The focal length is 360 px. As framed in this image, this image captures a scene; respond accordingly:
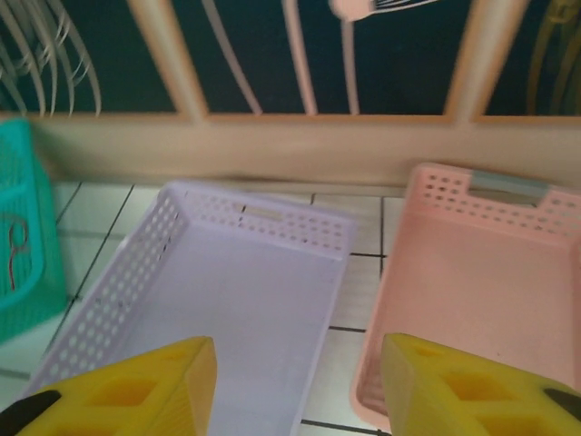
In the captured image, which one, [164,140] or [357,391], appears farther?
[164,140]

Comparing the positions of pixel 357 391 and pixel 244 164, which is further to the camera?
pixel 244 164

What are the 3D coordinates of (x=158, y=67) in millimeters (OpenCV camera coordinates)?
(-165, -193, 446)

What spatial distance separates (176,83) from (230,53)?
0.09 metres

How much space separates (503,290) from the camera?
410 mm

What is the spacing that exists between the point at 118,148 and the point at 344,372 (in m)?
0.48

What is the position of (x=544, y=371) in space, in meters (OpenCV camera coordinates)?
(0.256, 0.150, 0.358)

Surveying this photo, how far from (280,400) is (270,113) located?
13.63 inches

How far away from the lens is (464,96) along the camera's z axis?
1.353 ft

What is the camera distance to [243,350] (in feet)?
1.34

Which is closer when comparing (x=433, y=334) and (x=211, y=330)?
(x=433, y=334)

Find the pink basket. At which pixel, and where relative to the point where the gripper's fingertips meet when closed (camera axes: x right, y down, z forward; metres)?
[490, 282], offset (0.233, 0.037, 0.324)

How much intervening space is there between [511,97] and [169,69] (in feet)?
1.34

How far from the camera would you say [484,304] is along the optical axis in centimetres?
40.3

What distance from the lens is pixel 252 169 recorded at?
1.856 feet

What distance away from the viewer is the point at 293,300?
43.6cm

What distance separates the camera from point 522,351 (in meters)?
0.37

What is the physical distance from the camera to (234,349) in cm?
41.0
